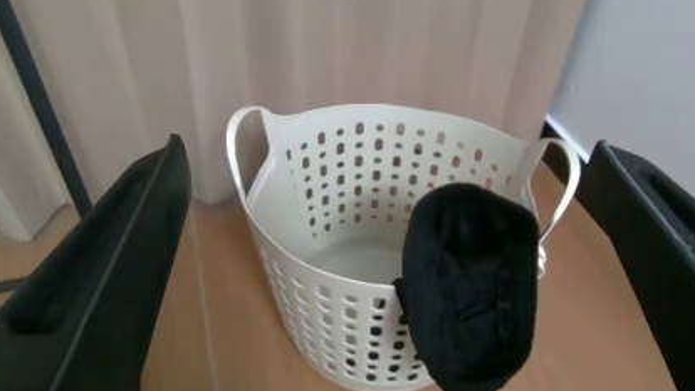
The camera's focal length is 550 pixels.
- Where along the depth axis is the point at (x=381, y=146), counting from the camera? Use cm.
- Around 94.7 centimeters
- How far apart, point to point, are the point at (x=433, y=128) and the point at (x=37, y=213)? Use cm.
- Around 76.2 centimeters
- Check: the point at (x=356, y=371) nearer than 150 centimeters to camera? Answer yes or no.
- Yes
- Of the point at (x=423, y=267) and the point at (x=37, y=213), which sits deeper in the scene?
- The point at (x=37, y=213)
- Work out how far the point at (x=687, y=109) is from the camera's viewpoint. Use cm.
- Around 91.6 centimeters
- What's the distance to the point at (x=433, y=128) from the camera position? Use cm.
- Around 90.7 centimeters
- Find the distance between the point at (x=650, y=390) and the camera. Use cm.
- Around 90.0 centimeters
